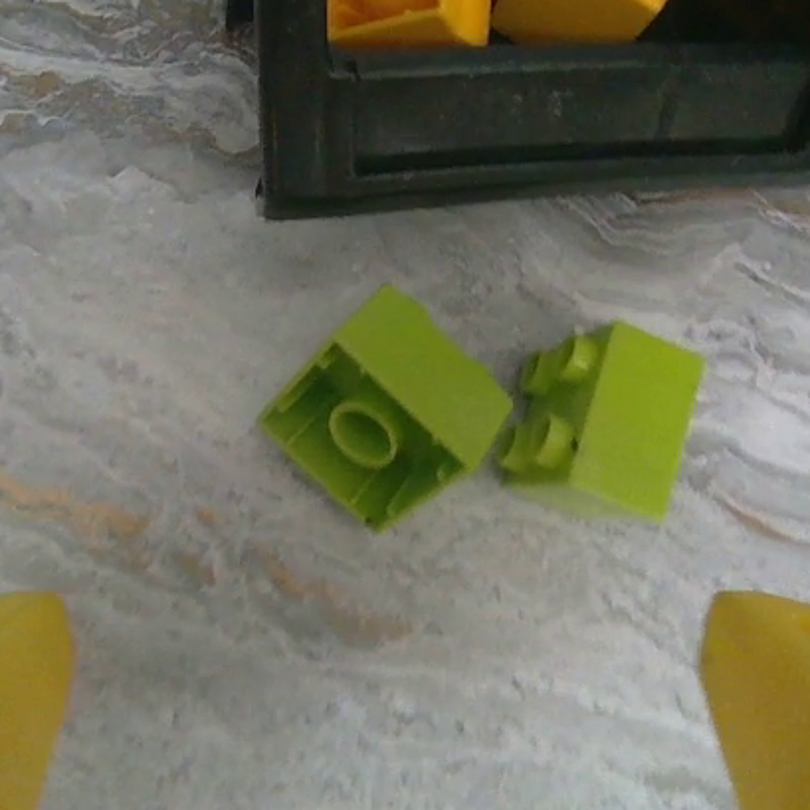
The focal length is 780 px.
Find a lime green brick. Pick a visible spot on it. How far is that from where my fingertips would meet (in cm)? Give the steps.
Where the fingertips would meet: pixel (384, 636), depth ≈ 9.3 cm
Lime green brick: pixel (393, 412), depth ≈ 13.1 cm
Ahead = object depth − fingertip depth = 13.1 − 9.3 = 3.8 cm
Right of the fingertips ≈ 0.2 cm
Down from the fingertips ≈ -2.3 cm
Distance = √(ahead² + right² + down²) = √(3.8² + 0.2² + (-2.3)²) = 4.4 cm
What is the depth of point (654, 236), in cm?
18.0
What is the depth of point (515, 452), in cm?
15.1
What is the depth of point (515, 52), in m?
0.131
